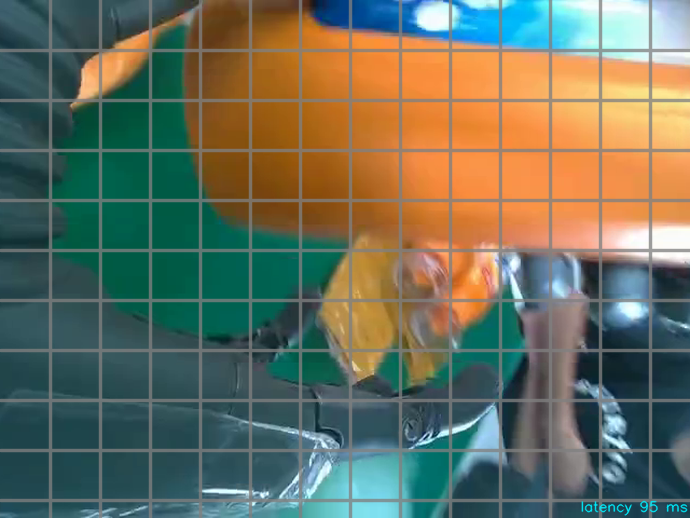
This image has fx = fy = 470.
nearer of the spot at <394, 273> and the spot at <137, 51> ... The spot at <137, 51>
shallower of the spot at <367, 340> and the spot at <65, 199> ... The spot at <65, 199>
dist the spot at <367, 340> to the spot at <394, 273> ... 8 centimetres
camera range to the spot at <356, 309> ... 47 centimetres
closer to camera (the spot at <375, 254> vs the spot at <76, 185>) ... The spot at <76, 185>
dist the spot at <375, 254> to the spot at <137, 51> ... 29 centimetres
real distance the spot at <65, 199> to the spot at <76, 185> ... 1 centimetre
